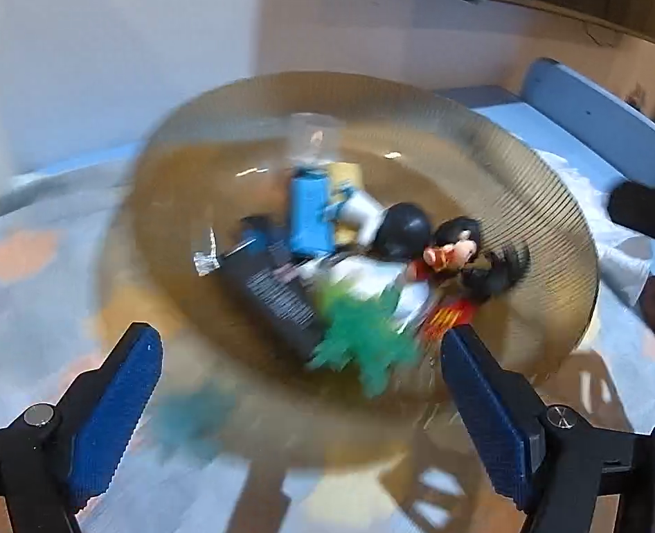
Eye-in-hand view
Question: Range to point <268, 312>? In cm, please.
Answer: 21.2 cm

Question: Nearer to camera: point <376, 321>, or point <525, 488>?
Answer: point <525, 488>

Question: How far is it from point <106, 294> over to point <268, 312>? In cm, please.
Answer: 9.6 cm

Question: Need depth of point <109, 19> from the camera. In cm, please.
Answer: 25.5 cm

Question: Kindly provide the distance between point <376, 321> and point <109, 19>. In cm, please.
Answer: 29.0 cm

